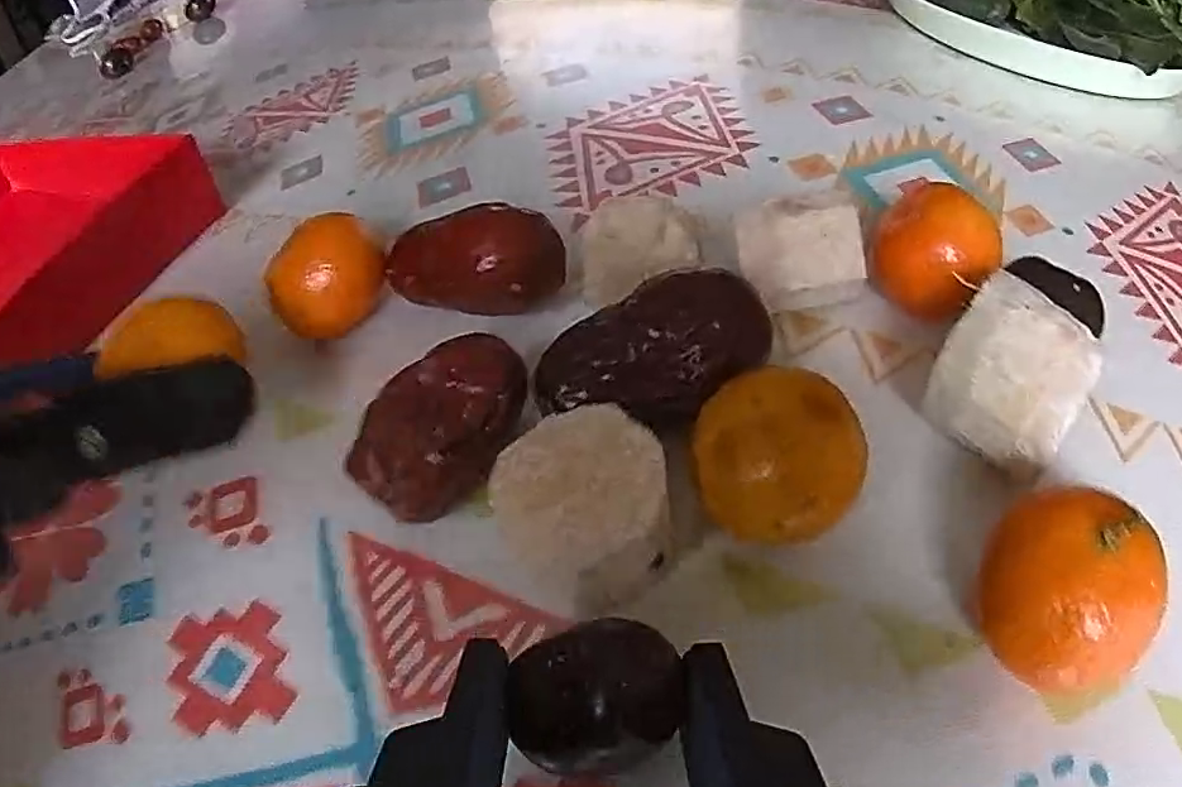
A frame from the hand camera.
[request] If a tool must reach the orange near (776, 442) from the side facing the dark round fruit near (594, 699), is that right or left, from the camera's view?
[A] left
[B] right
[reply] A
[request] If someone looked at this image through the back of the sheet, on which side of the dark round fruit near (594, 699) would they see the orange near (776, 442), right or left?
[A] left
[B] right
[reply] A
